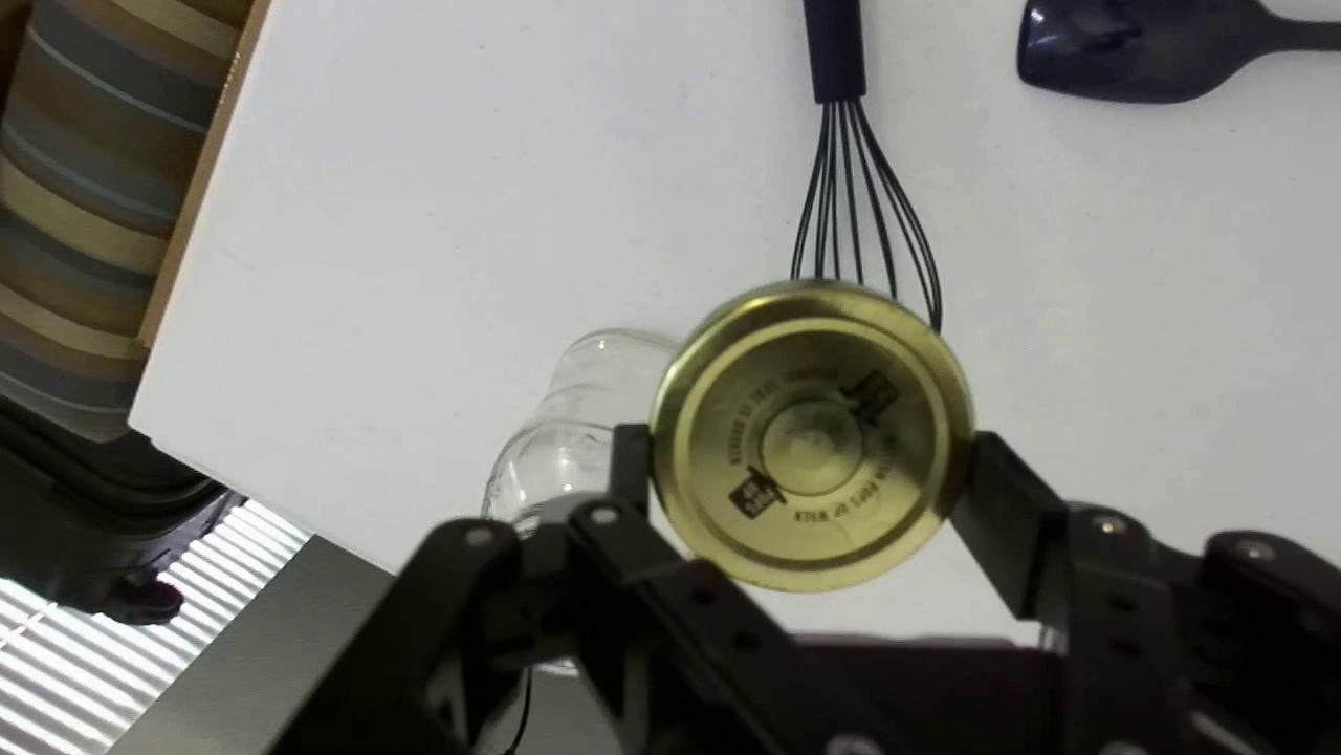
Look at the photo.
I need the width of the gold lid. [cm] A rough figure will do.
Probably around 6 centimetres.
